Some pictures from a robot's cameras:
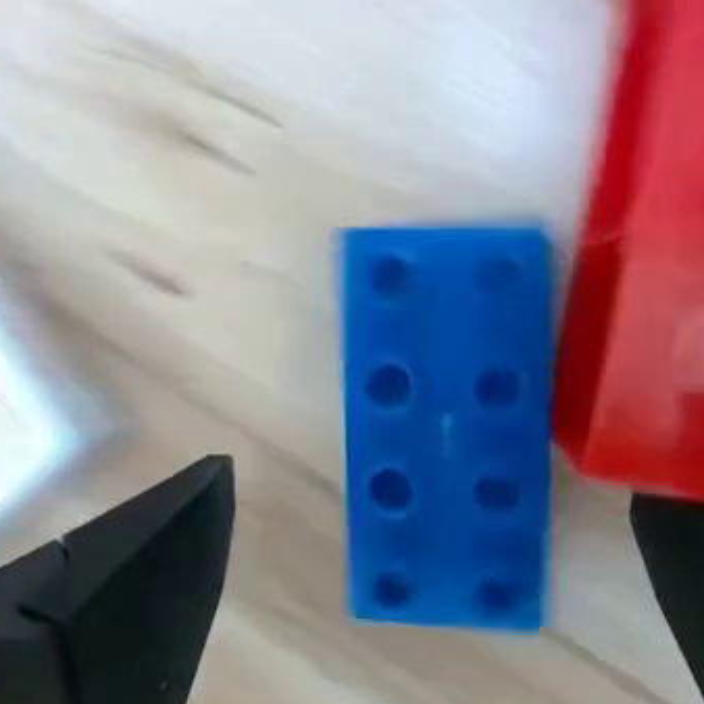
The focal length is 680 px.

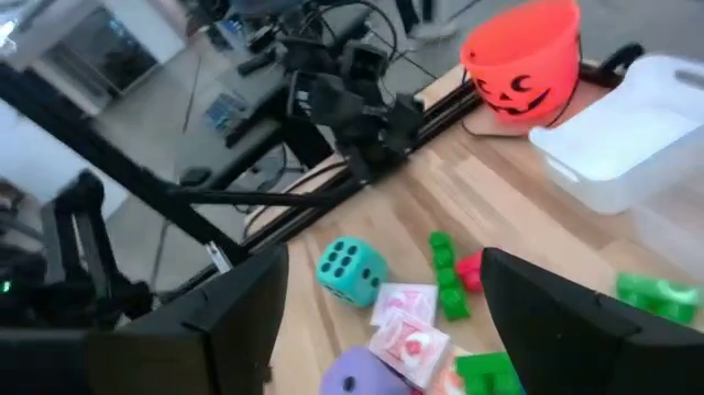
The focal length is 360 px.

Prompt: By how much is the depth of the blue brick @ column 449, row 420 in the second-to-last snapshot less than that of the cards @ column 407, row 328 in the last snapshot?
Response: 35.5 centimetres.

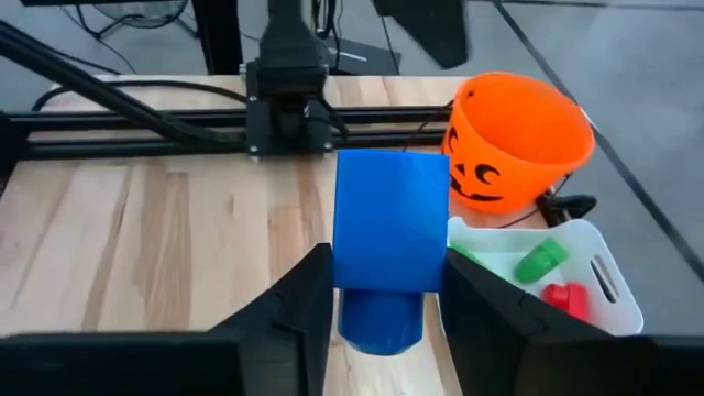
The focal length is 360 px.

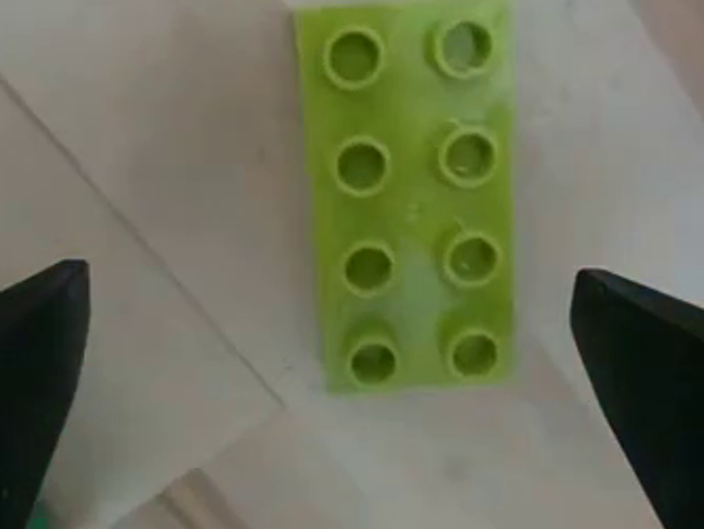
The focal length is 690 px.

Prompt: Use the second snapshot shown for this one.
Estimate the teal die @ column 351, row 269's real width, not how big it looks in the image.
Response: 9.8 centimetres.

